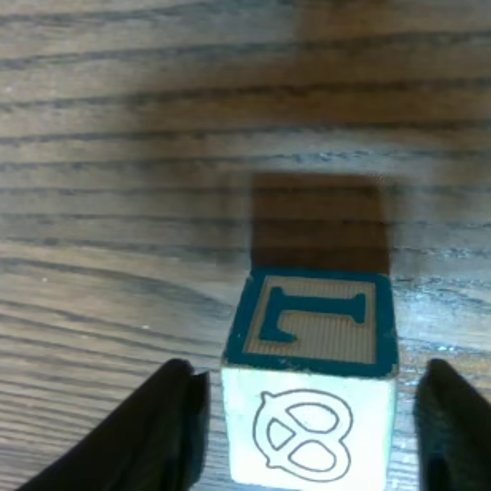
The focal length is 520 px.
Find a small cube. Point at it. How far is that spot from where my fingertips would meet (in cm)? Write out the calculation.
Where the fingertips would meet: at (288, 389), depth ≈ 9.5 cm
Small cube: at (312, 348), depth ≈ 8.9 cm
Ahead = object depth - fingertip depth = 8.9 - 9.5 = -0.6 cm
Right of the fingertips ≈ 0.4 cm
Down from the fingertips ≈ -0.9 cm
Straight-line distance = √(ahead² + right² + down²) = √((-0.6)² + 0.4² + (-0.9)²) = 1.2 cm
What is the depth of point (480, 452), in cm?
6.3
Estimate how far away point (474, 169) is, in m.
0.096
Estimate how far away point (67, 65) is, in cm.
9.7
